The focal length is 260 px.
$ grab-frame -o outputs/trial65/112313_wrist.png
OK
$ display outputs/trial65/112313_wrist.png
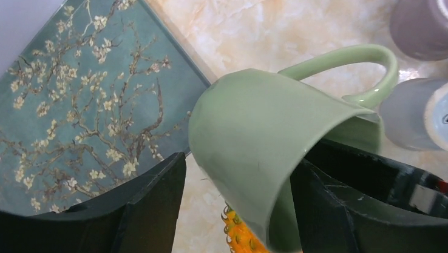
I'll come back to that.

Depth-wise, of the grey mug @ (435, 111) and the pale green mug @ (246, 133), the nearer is the pale green mug.
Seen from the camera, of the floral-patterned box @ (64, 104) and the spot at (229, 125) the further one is the floral-patterned box @ (64, 104).
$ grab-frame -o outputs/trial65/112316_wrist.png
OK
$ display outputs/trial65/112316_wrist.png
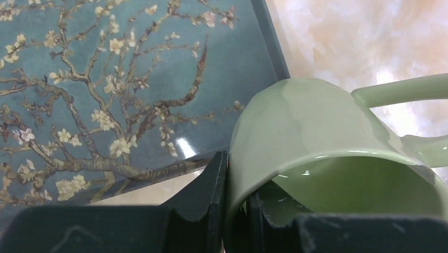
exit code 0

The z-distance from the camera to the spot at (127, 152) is 279 mm.
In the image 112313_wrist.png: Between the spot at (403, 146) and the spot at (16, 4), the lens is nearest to the spot at (403, 146).
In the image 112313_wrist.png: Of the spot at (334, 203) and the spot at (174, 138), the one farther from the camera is the spot at (174, 138).
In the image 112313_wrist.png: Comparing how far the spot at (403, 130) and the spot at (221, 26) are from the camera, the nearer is the spot at (403, 130).
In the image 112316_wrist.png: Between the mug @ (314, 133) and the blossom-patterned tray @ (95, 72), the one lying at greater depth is the blossom-patterned tray.
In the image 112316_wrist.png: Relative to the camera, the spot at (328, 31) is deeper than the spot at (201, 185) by 137 mm.
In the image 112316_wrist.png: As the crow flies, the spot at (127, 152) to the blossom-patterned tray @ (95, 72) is 88 mm.
